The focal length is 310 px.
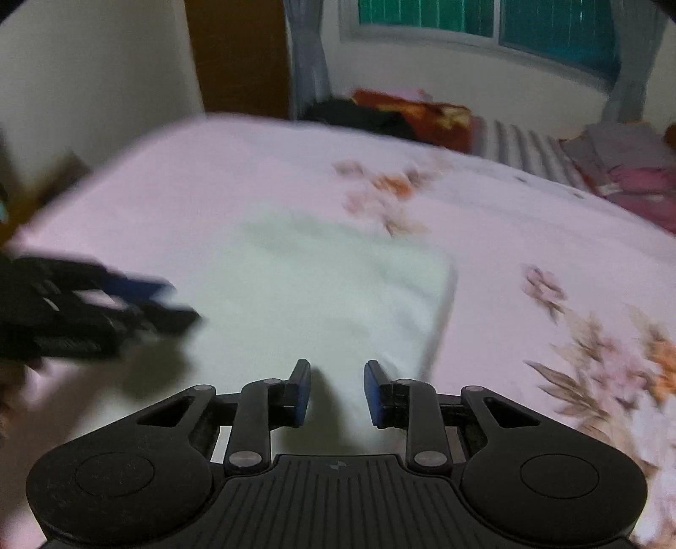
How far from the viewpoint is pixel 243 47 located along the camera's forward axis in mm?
1531

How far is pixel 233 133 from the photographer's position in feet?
1.594

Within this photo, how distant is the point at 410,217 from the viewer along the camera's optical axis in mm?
298

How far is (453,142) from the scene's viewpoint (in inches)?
36.69

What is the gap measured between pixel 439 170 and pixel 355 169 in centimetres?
10.9

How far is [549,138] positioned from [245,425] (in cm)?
186.0

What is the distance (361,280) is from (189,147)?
44.5cm

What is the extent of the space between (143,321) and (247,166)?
278 millimetres

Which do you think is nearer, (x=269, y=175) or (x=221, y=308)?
(x=221, y=308)

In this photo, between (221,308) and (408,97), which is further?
(408,97)

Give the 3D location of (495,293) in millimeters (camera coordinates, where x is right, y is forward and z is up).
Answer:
(127, 232, -1)

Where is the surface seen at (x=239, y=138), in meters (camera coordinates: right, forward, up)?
(-0.165, 0.465, 0.257)

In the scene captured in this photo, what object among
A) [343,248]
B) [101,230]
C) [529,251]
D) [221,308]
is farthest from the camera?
[101,230]

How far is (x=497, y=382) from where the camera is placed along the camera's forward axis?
182 millimetres

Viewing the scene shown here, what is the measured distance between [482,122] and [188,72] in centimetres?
208.3

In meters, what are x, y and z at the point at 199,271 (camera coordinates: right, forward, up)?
(-0.121, 0.254, 0.017)

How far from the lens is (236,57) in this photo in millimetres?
1596

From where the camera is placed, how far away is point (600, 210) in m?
0.324

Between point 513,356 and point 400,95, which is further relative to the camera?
point 400,95

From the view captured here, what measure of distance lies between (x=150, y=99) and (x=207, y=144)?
1.989m

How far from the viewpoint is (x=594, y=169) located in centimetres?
94.5

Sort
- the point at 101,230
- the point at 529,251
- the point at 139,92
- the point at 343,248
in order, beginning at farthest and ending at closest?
the point at 139,92, the point at 101,230, the point at 529,251, the point at 343,248

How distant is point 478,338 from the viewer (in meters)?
0.206
